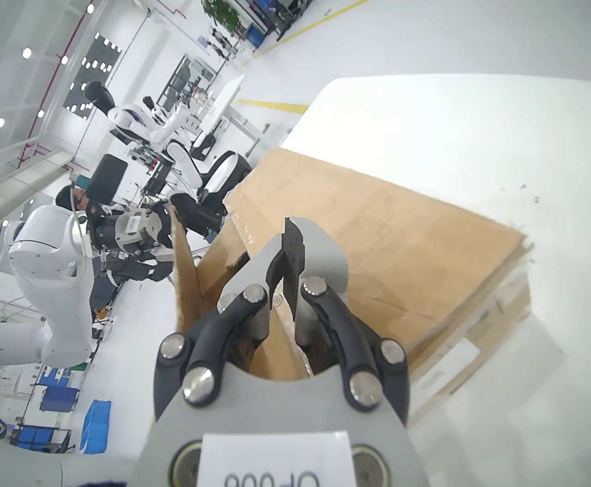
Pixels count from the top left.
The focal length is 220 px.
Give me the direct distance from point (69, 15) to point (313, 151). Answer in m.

Approximately 8.657 m

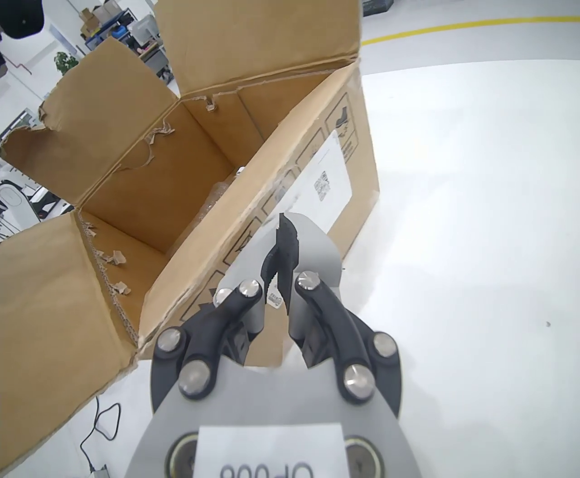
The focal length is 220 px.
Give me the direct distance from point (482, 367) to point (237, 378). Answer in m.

Approximately 0.204 m

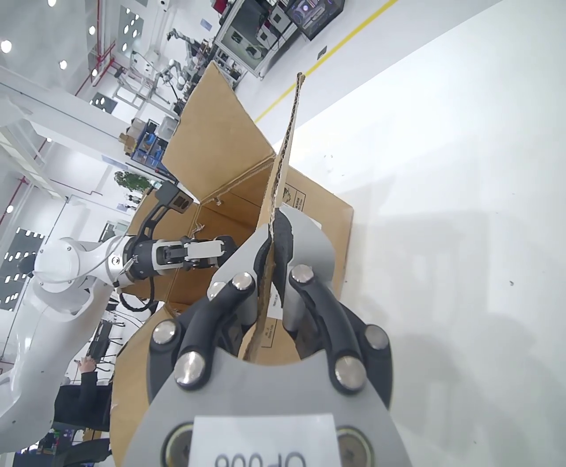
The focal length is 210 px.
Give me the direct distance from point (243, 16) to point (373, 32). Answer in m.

Approximately 2.227 m

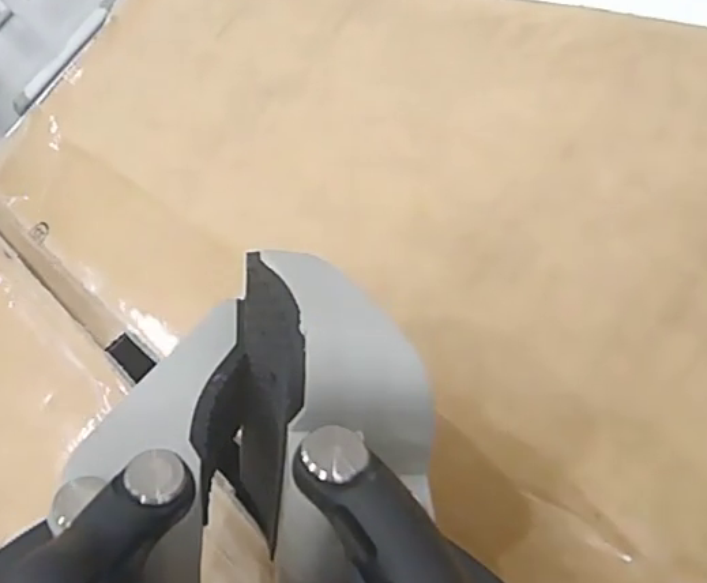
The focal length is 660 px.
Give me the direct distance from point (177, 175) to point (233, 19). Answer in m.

Approximately 0.055 m

